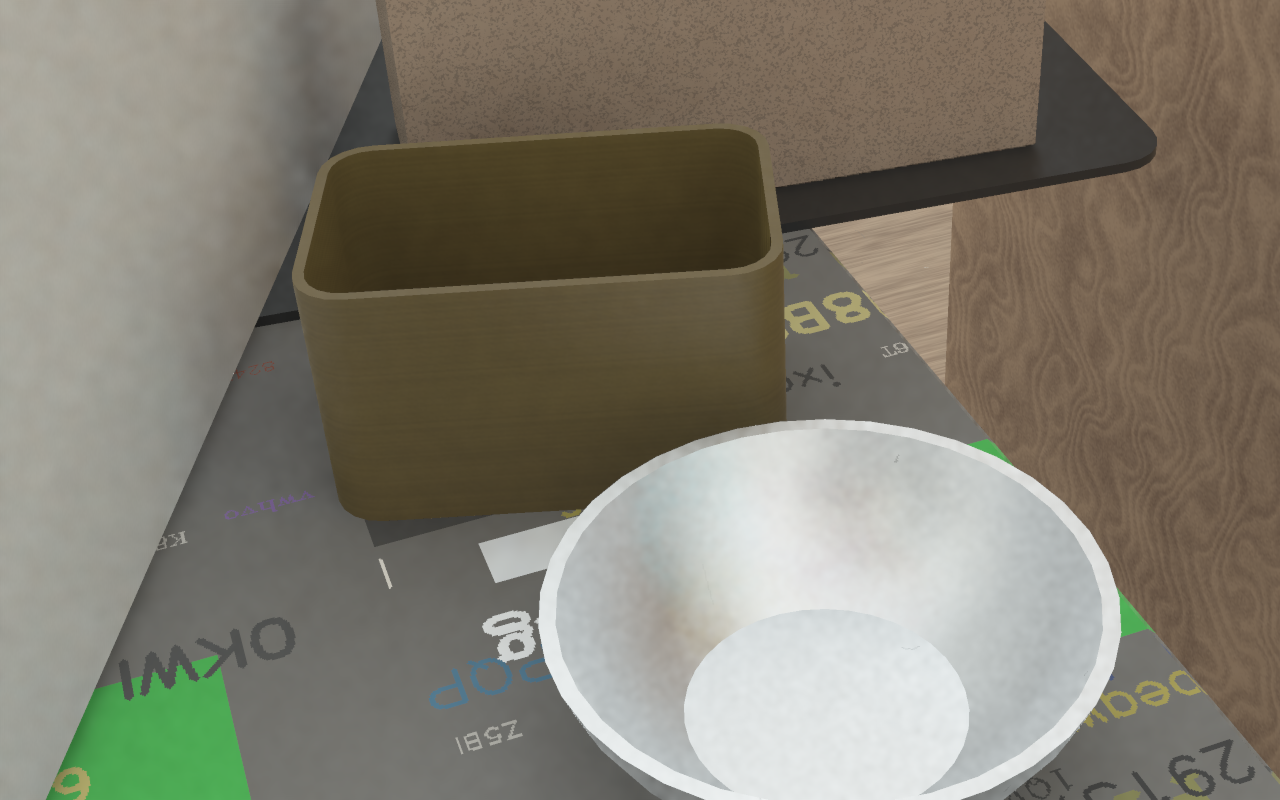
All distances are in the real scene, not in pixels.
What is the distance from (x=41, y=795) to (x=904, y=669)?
0.523ft

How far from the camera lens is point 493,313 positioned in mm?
360

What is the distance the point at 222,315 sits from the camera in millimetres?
426

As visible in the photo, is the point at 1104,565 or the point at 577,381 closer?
the point at 1104,565

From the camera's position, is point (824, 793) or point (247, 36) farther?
point (247, 36)

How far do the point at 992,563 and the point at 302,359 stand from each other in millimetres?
183

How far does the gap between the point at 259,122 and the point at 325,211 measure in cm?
7.3

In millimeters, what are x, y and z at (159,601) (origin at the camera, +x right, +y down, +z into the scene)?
(-99, 42, 375)

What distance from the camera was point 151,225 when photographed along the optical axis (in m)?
0.382

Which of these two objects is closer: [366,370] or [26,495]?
[26,495]

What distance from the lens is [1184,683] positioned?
339 millimetres

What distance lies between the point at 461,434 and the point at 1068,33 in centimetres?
69.5

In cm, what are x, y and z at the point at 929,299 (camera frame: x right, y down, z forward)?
(24.0, -8.3, 150.7)

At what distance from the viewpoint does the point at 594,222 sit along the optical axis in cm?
41.7

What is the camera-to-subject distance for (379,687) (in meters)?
0.351

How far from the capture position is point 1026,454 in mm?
1168

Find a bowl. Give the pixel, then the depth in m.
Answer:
(829,618), 0.353 m

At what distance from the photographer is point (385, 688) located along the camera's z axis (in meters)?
0.351
